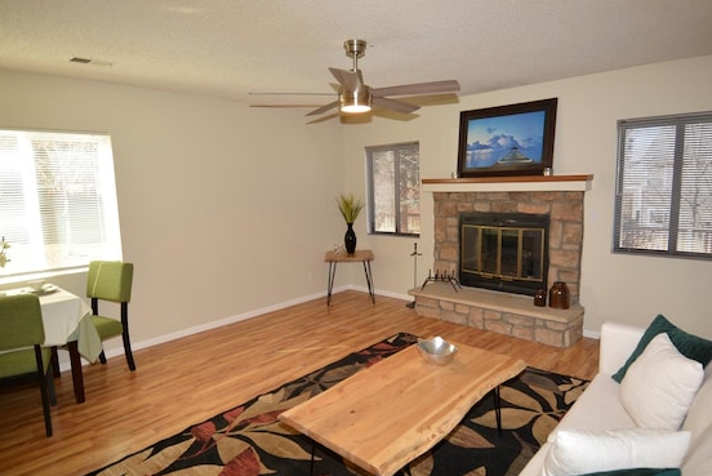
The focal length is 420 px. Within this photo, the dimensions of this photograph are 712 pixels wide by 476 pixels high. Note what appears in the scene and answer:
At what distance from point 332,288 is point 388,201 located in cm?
153

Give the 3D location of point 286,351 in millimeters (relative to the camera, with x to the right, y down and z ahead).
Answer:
(-675, 1111, 4117)

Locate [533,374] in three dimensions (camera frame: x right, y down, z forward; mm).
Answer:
(1459, 1125, 3455)

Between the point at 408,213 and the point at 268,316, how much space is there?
7.59ft

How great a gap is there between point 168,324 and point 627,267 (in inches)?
184

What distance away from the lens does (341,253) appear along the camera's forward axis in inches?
230

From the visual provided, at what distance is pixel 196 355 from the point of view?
4.08 meters

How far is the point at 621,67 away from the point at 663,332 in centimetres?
269

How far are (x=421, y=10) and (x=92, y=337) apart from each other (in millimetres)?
3284

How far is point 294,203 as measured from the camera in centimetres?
568

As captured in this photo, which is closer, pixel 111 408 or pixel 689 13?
pixel 689 13

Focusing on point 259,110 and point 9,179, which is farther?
point 259,110

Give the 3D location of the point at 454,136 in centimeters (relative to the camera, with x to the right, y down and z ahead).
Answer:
(120, -124, 510)

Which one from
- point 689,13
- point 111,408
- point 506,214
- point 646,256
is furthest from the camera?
point 506,214

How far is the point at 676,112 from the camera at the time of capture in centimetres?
363

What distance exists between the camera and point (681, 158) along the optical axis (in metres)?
3.67

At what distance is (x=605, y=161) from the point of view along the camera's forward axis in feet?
13.3

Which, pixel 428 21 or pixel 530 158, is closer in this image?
pixel 428 21

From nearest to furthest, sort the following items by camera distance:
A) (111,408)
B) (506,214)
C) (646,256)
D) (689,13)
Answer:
(689,13), (111,408), (646,256), (506,214)

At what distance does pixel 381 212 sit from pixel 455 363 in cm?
372

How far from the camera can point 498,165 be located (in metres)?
4.68

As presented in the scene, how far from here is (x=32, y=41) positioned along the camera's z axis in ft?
9.11

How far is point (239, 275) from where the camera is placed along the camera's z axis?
5125mm
